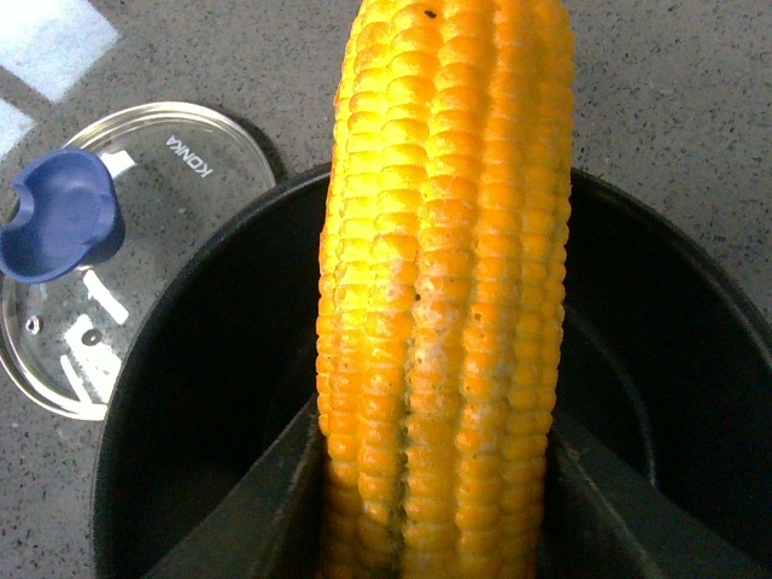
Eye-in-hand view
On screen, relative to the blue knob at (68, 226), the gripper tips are lower.
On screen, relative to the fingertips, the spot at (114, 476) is lower.
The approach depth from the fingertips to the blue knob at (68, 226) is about 11 cm.
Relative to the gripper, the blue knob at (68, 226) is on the left.
